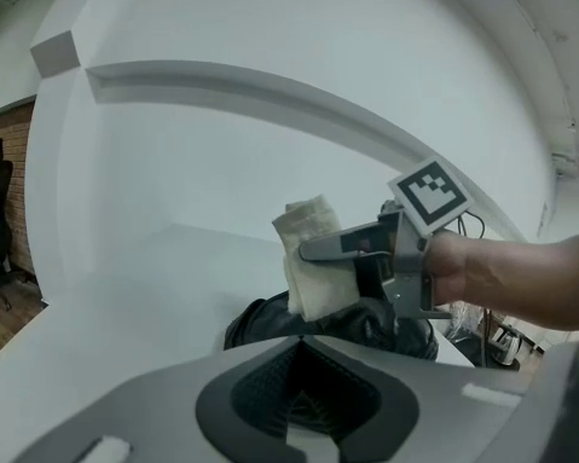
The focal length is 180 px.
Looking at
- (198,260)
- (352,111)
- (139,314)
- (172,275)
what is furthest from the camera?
(352,111)

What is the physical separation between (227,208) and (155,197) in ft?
1.252

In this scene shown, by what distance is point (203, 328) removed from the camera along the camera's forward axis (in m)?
0.297

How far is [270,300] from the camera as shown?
323 mm

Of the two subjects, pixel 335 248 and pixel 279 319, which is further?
pixel 279 319

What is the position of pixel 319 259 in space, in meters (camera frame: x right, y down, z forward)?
(0.035, 0.032, 0.206)

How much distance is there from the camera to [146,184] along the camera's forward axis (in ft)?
2.611

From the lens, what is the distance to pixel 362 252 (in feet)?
0.593

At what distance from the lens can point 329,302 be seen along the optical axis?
0.209 m

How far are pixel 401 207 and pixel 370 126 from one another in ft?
3.133

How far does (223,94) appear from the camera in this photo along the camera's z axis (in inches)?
30.02

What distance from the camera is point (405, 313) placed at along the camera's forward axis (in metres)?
0.152

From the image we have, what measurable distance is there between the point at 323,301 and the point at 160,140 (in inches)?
40.26

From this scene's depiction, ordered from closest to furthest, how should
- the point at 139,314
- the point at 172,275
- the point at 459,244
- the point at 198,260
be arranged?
1. the point at 459,244
2. the point at 139,314
3. the point at 172,275
4. the point at 198,260

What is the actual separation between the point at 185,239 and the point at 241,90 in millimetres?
737

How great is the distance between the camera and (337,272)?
0.702 feet

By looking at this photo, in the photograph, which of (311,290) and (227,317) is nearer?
(311,290)

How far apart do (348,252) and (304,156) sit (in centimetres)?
80.6

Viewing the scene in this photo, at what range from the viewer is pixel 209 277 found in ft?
1.553

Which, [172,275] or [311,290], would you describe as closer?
[311,290]

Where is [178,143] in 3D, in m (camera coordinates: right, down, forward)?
(-0.535, -0.431, 0.783)

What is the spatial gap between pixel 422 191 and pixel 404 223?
0.035 meters

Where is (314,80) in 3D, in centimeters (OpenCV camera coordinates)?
(9.5, -64.3, 65.9)
